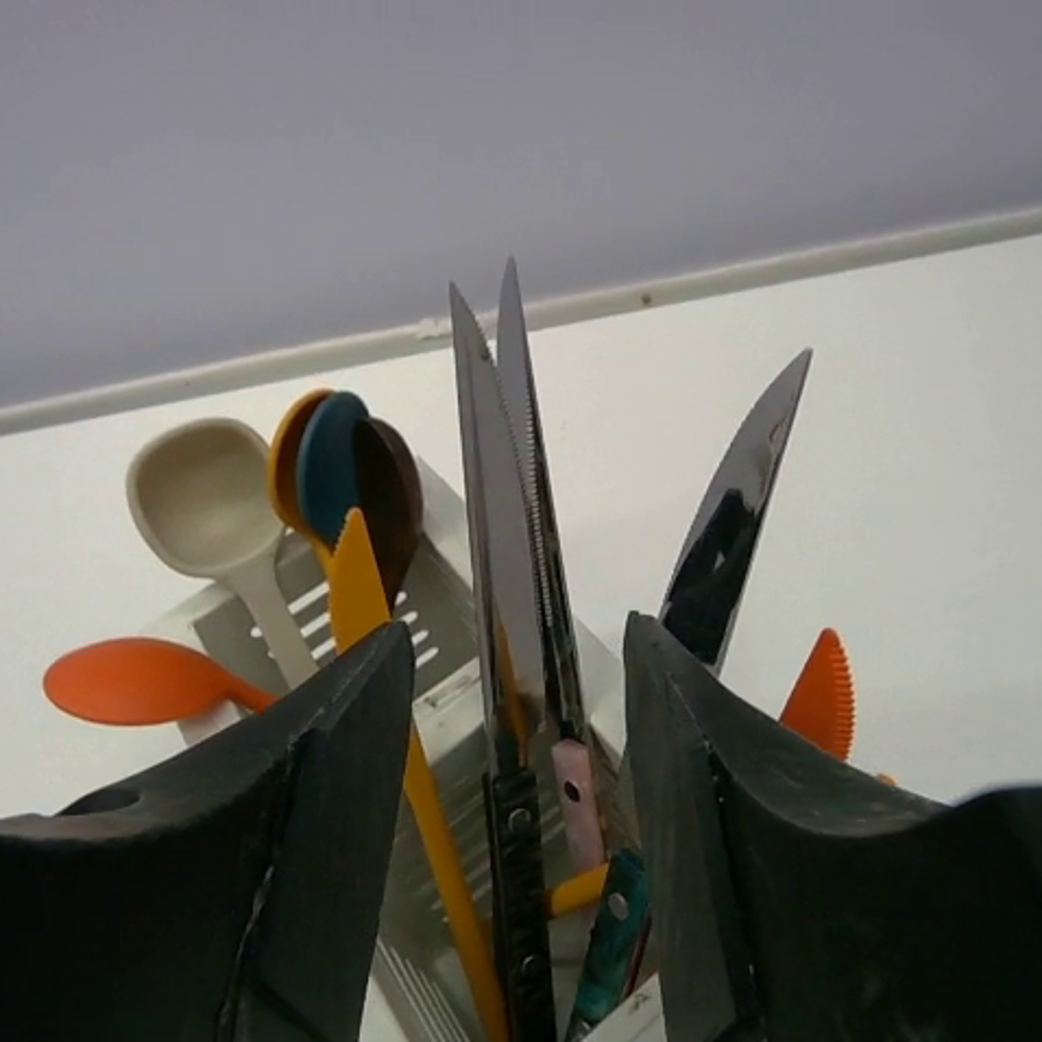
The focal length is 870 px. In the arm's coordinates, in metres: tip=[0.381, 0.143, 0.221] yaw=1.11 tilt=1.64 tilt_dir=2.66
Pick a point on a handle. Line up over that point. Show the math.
Handle: pixel (511, 794)
Going straight down, the gripper lands at: (676, 982)
Error right in the image ~ -0.017 m
Error up in the image ~ 0.000 m
Image right, in the arm's axes = (cos(yaw), sin(yaw)) = (cos(1.11), sin(1.11)) = (0.445, 0.896)
Image up, in the arm's axes = (-sin(yaw), cos(yaw)) = (-0.896, 0.445)
Move = error right * image right + error up * image up = -0.017 * (0.445, 0.896) + 0.000 * (-0.896, 0.445) = (-0.008, -0.015) m
Target = tip + move = (0.381, 0.143) + (-0.008, -0.015) = (0.373, 0.128) m
Distance to move = sqrt((-0.008)**2 + (-0.015)**2) = 0.017 m
Already lined up (within 0.02 m)? 0.017 < 0.02, so yes
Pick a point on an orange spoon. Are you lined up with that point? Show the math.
Orange spoon: pixel (138, 681)
Going straight down, the gripper lands at: (676, 982)
Error right in the image ~ -0.118 m
Error up in the image ~ 0.039 m
Image right, in the arm's axes = (cos(yaw), sin(yaw)) = (cos(1.11), sin(1.11)) = (0.445, 0.896)
Image up, in the arm's axes = (-sin(yaw), cos(yaw)) = (-0.896, 0.445)
Move = error right * image right + error up * image up = -0.118 * (0.445, 0.896) + 0.039 * (-0.896, 0.445) = (-0.087, -0.088) m
Target = tip + move = (0.381, 0.143) + (-0.087, -0.088) = (0.294, 0.055) m
Distance to move = sqrt((-0.087)**2 + (-0.088)**2) = 0.124 m
Lined up (within 0.02 m)? 0.124 >= 0.02, so no
